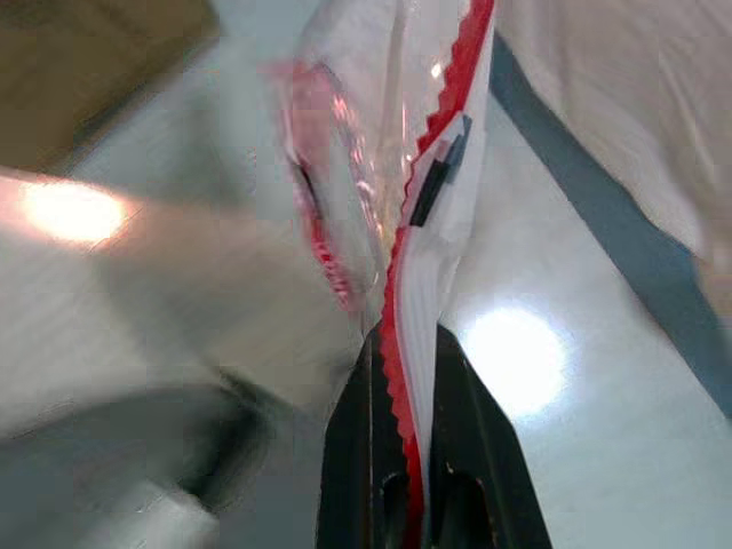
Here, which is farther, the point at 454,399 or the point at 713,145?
the point at 713,145

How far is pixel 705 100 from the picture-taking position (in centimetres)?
30.4

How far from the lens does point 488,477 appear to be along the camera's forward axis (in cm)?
6.4

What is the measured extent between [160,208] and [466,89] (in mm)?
922

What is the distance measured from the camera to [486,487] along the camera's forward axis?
0.206ft

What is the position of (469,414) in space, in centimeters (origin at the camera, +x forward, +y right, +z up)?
(7.1, 1.6, -2.3)

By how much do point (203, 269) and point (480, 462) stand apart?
0.87 metres

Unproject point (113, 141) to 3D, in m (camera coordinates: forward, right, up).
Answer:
(0.903, -0.497, 0.249)

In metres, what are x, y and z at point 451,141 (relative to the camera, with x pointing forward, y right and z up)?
(0.077, 0.014, 0.021)

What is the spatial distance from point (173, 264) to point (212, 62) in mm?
389

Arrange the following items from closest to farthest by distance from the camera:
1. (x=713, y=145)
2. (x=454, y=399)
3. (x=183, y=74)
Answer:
(x=454, y=399)
(x=713, y=145)
(x=183, y=74)

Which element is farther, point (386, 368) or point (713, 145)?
point (713, 145)

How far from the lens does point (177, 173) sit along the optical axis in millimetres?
891

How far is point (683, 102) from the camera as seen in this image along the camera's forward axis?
31.9cm

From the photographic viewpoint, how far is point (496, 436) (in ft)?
0.23

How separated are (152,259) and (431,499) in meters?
0.93

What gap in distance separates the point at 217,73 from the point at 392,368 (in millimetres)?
925

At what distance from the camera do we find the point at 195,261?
87.7 cm

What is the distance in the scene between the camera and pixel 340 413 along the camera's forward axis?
7.0cm

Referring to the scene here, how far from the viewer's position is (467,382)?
0.248ft

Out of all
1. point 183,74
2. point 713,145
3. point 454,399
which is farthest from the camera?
point 183,74
